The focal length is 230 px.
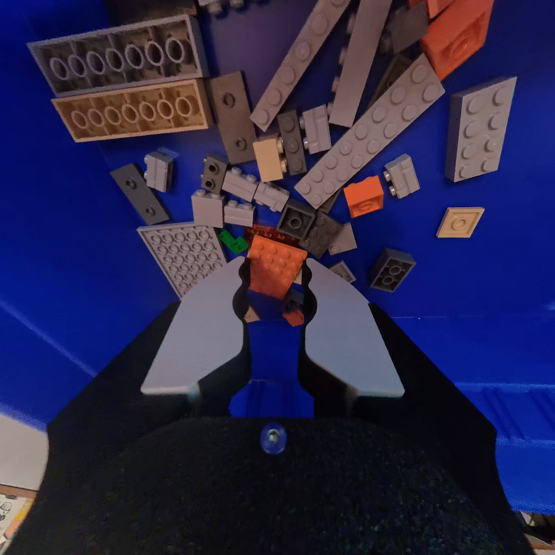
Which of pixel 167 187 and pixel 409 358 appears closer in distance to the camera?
pixel 409 358

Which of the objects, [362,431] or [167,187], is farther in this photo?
[167,187]

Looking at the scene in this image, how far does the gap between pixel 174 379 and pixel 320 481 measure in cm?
4.3

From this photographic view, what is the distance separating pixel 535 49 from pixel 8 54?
189 mm

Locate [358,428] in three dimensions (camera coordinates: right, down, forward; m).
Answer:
(0.018, 0.033, 0.051)

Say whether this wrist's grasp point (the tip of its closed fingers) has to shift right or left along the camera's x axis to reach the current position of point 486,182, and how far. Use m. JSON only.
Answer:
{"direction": "right", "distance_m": 0.101}

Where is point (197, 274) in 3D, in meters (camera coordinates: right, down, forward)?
(-0.055, -0.002, 0.162)

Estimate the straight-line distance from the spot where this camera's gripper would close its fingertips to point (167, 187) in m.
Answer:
0.072

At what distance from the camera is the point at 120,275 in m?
0.131

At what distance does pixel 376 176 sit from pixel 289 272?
6.6cm

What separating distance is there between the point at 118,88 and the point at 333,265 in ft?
0.431

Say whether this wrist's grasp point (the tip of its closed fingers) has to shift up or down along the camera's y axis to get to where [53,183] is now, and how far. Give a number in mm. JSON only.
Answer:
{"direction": "up", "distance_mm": 31}

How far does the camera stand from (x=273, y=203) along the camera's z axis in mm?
119

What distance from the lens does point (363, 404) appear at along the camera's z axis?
0.061m

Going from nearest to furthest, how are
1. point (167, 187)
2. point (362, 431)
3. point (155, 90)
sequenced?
point (362, 431), point (155, 90), point (167, 187)

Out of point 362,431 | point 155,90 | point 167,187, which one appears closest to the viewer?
point 362,431

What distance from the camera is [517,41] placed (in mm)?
83

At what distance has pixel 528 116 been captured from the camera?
0.310ft

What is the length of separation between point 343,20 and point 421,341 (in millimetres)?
173

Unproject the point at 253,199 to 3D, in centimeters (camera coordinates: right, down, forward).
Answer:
(-1.3, -4.3, 12.8)

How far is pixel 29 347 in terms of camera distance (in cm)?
9.3

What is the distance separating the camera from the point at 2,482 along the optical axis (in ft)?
2.333

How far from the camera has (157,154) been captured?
0.374 ft

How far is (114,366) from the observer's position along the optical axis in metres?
0.067

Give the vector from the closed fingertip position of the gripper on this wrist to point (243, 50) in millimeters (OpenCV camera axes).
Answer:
(-12, -78, -55)

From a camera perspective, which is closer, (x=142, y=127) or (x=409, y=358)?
(x=409, y=358)
